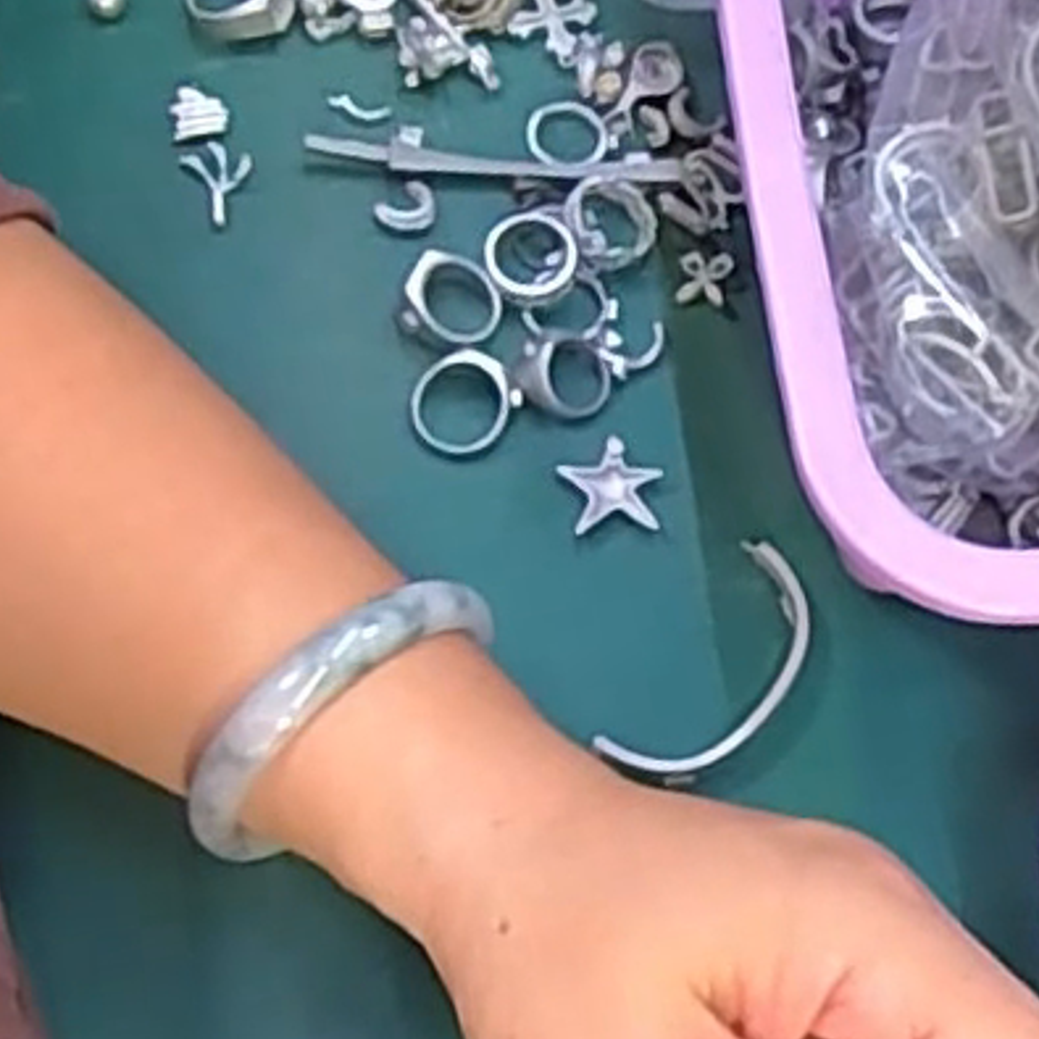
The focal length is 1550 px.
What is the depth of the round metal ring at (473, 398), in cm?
37.1
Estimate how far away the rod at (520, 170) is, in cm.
40.2
